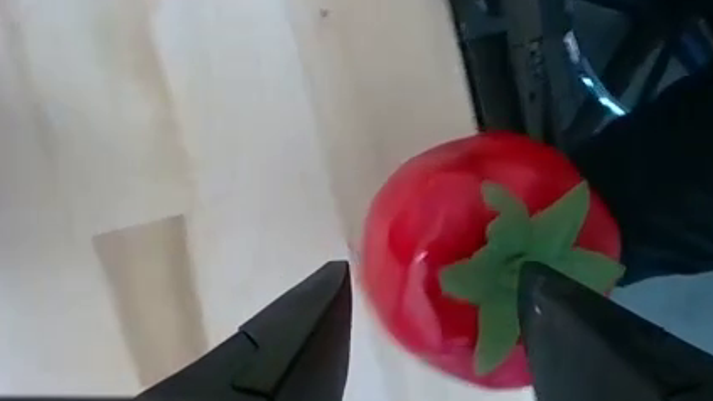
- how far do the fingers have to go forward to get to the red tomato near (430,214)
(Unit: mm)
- About 18 mm.
